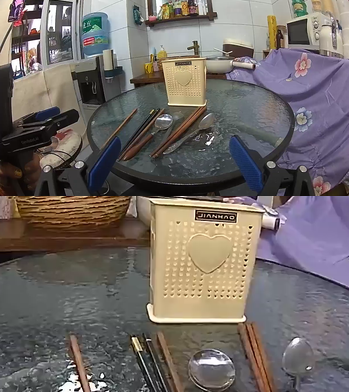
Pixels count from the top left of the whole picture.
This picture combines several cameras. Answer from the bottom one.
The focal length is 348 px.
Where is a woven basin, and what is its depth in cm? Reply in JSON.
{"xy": [72, 203], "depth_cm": 96.3}
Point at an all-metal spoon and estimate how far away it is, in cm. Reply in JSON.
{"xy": [297, 358], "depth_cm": 34.9}
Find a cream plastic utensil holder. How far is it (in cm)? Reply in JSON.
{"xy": [205, 259], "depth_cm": 42.8}
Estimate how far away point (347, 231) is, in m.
0.967
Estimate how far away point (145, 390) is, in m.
0.316
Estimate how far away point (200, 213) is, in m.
0.406
